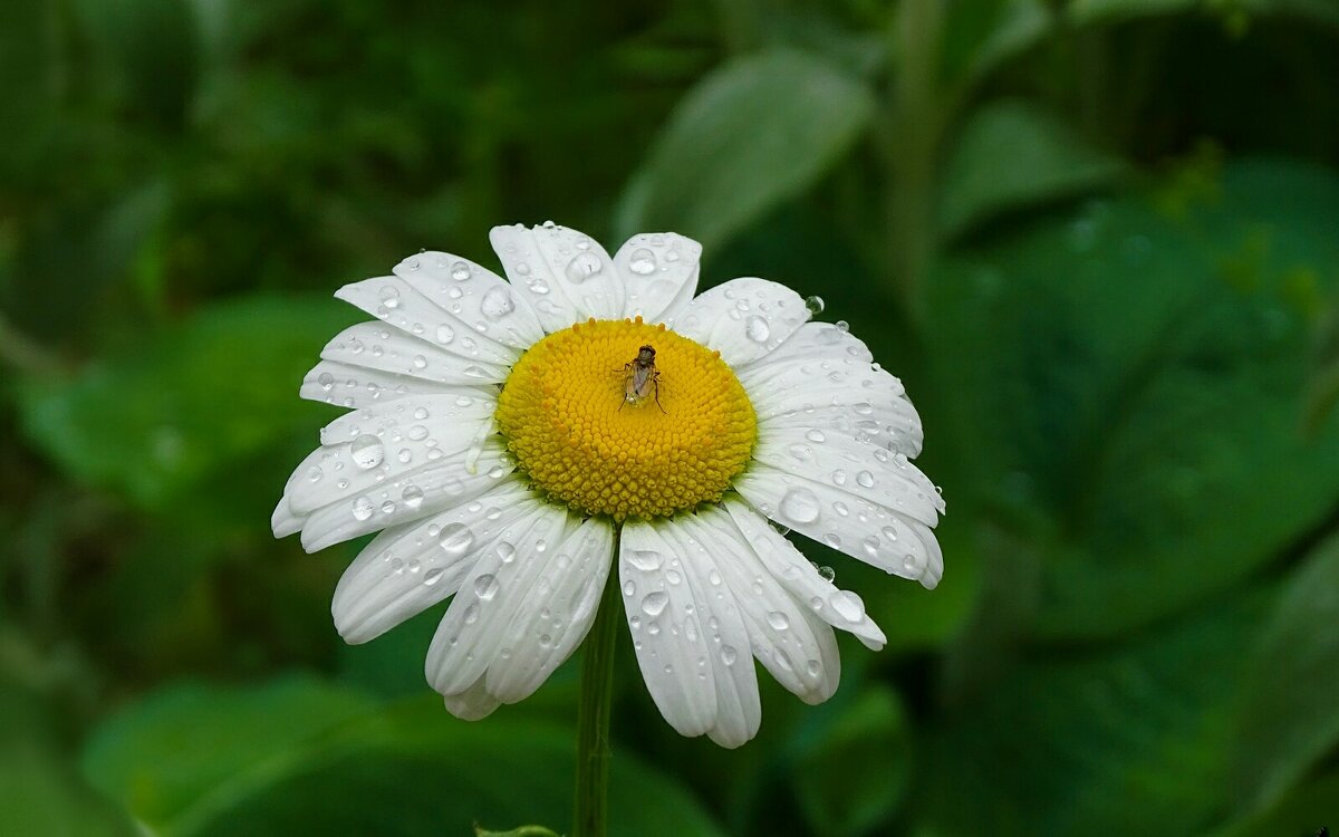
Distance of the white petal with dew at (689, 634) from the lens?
15.4 cm

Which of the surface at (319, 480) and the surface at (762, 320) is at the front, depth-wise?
the surface at (319, 480)

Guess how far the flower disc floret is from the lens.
16.7 cm

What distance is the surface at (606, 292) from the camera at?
18.6 cm

